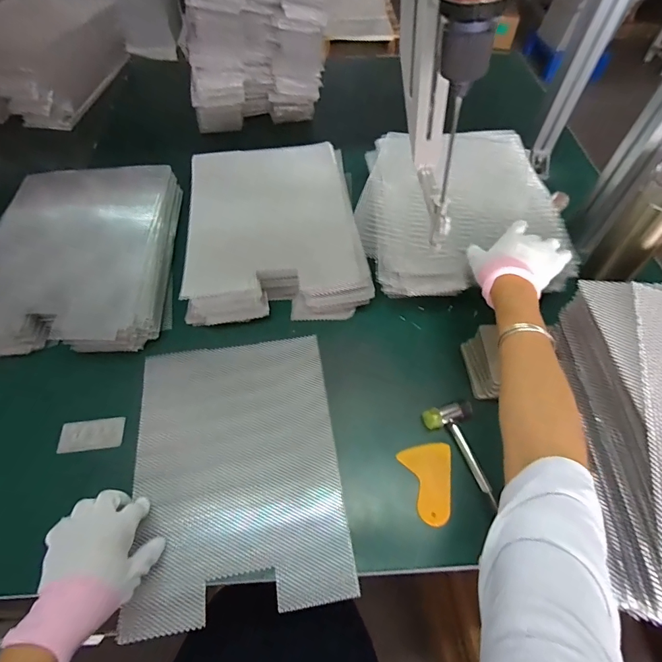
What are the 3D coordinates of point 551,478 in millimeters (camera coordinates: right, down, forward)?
(171, 114, 309)

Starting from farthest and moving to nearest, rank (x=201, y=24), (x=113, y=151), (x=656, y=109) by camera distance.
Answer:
(x=113, y=151), (x=201, y=24), (x=656, y=109)

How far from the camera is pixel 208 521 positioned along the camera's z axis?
0.465 m

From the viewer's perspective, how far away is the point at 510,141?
70.7 cm

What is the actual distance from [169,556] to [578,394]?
513 millimetres

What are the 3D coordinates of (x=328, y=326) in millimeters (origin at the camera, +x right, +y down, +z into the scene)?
(-3, -7, 603)

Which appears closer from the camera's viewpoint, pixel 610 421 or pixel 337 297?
pixel 610 421

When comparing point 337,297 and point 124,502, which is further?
point 337,297

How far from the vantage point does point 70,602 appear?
1.112ft

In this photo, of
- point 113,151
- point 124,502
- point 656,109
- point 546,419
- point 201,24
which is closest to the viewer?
point 546,419

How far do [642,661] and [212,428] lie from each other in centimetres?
77.8

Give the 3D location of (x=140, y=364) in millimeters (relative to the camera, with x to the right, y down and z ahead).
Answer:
(-275, 49, 575)

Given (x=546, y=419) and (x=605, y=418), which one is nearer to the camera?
(x=546, y=419)

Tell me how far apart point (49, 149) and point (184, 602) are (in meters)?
1.268

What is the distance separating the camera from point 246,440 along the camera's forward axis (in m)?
0.517

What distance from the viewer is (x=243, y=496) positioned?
481mm

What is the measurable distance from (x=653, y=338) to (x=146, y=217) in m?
0.714

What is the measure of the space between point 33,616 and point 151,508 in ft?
0.455

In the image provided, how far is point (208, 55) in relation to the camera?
77.6cm

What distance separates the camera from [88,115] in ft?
2.996

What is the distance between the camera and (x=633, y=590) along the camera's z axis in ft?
1.310

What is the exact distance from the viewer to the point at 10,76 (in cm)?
84.6

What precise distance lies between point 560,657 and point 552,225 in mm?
542
